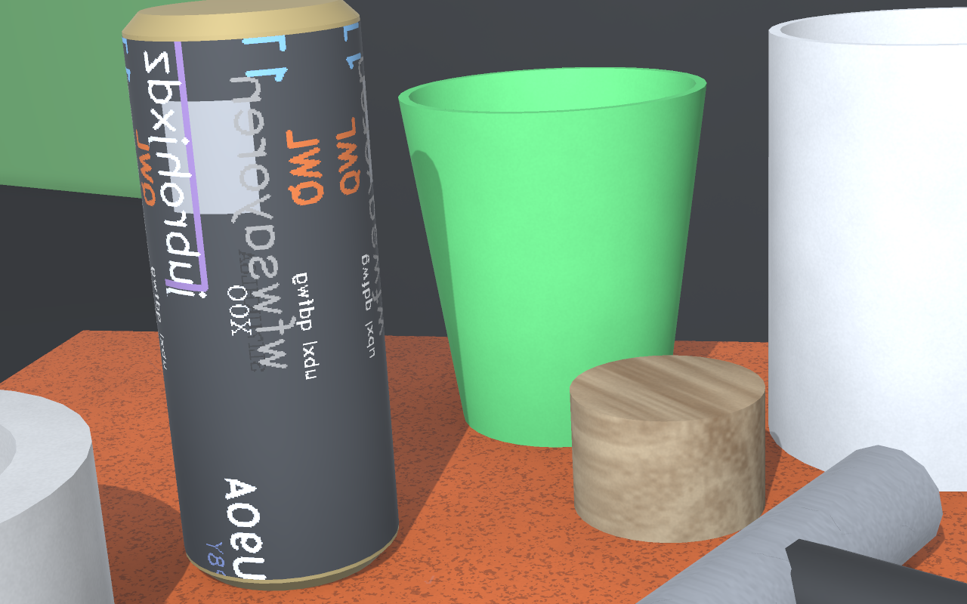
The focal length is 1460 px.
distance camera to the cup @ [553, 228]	392 millimetres
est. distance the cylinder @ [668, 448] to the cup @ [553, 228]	74 millimetres
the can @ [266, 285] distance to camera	319 millimetres
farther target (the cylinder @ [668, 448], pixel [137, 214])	pixel [137, 214]
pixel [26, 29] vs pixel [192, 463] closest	pixel [192, 463]
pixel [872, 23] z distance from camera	427 millimetres
